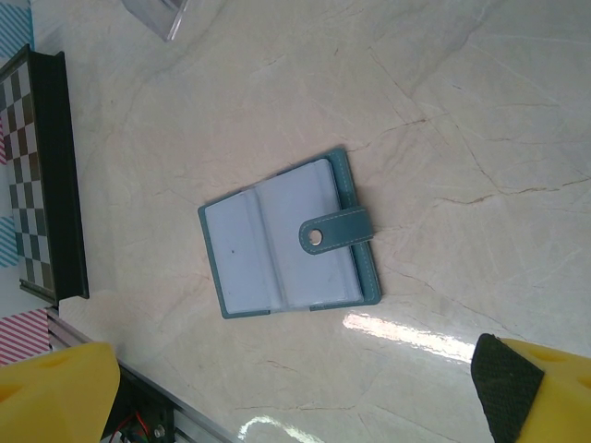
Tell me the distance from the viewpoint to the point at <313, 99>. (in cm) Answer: 25.0 cm
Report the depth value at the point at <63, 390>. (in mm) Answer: 72 mm
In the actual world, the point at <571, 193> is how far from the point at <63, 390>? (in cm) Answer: 20.4 cm
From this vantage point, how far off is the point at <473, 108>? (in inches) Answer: 7.4 in
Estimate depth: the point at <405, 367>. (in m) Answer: 0.228 m
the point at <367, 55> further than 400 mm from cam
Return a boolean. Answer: false
